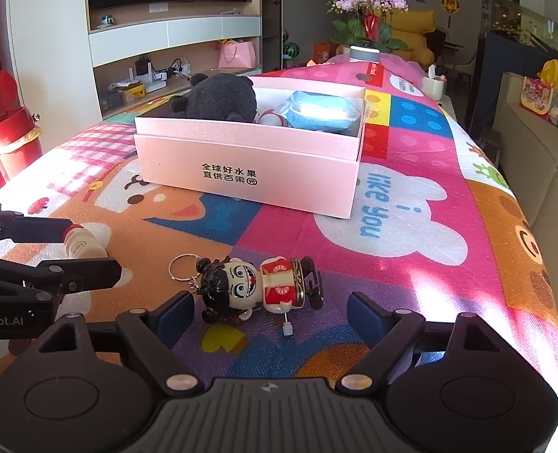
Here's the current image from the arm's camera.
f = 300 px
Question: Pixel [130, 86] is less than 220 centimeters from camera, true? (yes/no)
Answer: yes

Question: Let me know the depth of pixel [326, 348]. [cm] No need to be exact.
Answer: Roughly 14 centimeters.

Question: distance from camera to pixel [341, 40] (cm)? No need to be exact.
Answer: Maybe 126 centimeters.

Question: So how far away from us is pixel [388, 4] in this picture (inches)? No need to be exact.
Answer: Approximately 40 inches.

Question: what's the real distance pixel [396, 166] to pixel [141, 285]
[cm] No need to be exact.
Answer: roughly 28 centimeters

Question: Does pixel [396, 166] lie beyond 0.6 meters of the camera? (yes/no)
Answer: no

